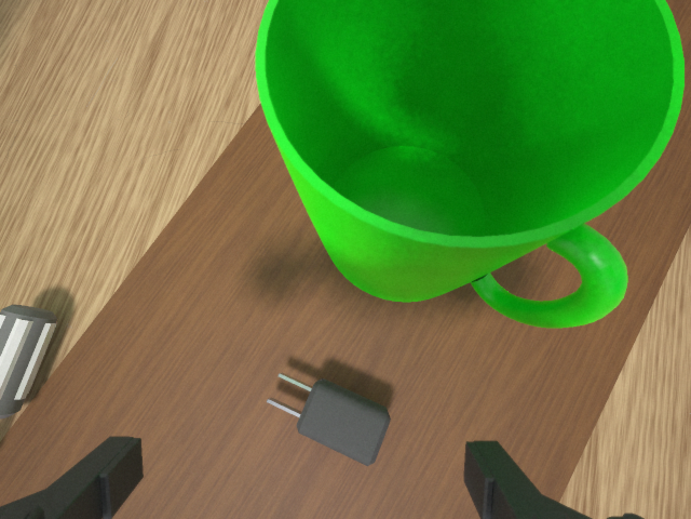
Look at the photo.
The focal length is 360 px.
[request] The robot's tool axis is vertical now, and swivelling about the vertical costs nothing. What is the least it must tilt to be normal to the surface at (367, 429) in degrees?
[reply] 0
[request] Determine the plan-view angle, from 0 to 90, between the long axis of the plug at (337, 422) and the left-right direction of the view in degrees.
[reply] 23
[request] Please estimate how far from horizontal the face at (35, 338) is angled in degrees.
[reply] 68
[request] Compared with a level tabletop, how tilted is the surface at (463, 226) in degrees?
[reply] 0
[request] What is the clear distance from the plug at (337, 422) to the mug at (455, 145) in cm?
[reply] 4.8
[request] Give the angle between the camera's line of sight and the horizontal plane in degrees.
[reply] 77
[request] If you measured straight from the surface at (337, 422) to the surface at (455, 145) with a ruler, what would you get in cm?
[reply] 15.1
